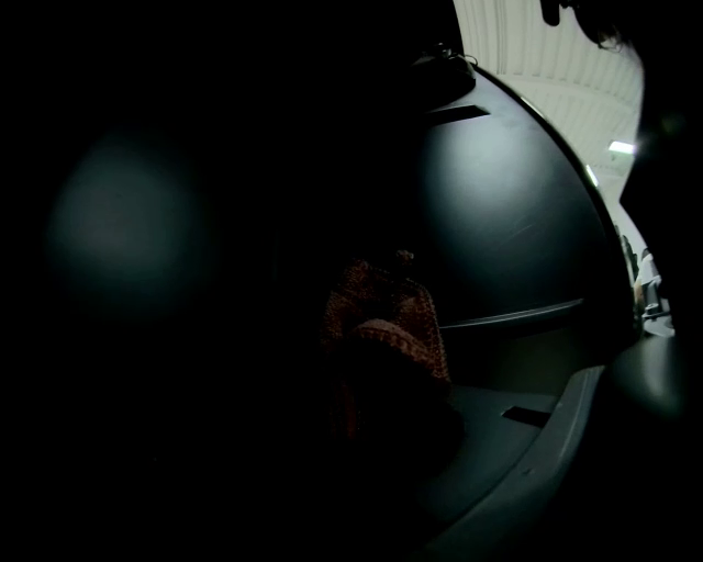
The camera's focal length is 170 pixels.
3D dist pixel [200, 237] to pixel [209, 245] = 1 cm.
lens-to-pixel [209, 245] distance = 13 cm.
pixel [200, 237] distance from lens = 12 cm.
